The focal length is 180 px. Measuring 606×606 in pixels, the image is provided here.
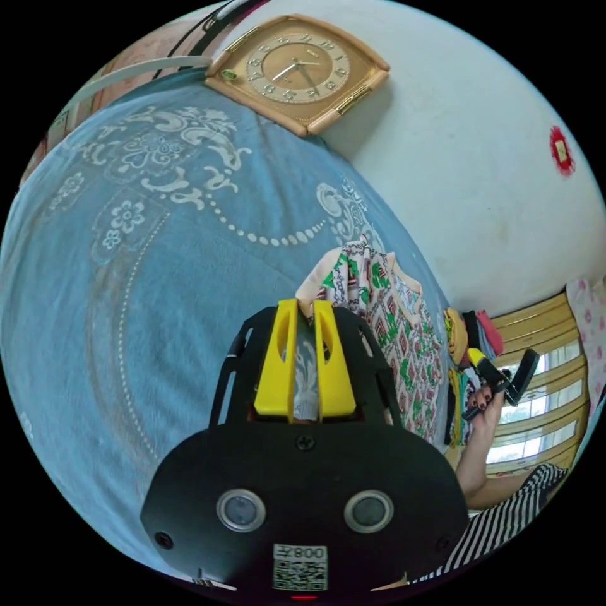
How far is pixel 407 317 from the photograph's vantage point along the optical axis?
15.51 inches

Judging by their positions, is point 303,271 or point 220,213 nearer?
point 220,213

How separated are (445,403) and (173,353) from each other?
0.98 m

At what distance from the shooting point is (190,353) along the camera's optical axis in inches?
4.54

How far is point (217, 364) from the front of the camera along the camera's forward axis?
0.13 meters

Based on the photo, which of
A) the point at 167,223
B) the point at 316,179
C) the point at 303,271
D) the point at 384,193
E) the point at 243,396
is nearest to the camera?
the point at 243,396

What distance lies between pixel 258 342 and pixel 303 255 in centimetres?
15.7

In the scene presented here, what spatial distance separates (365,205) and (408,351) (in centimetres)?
38.1

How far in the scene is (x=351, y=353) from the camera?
8.3 centimetres

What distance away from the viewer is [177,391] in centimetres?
10.1

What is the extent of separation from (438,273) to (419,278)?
413mm

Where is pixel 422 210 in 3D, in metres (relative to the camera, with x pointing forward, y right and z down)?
(0.536, 0.453, -0.377)

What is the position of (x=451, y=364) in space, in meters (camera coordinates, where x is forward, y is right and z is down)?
(0.795, 0.853, 0.326)

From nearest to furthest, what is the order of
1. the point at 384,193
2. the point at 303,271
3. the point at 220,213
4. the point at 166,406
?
the point at 166,406
the point at 220,213
the point at 303,271
the point at 384,193

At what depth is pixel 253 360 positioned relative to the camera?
0.260 feet

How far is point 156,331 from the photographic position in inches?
4.04

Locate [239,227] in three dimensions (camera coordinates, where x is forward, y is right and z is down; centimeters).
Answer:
(16.8, -6.8, -8.5)

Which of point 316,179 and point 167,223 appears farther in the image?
point 316,179

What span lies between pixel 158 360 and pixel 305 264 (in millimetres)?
184

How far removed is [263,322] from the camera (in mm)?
100

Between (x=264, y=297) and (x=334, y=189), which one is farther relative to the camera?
(x=334, y=189)

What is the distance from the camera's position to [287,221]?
215 millimetres

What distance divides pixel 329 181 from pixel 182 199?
305 millimetres
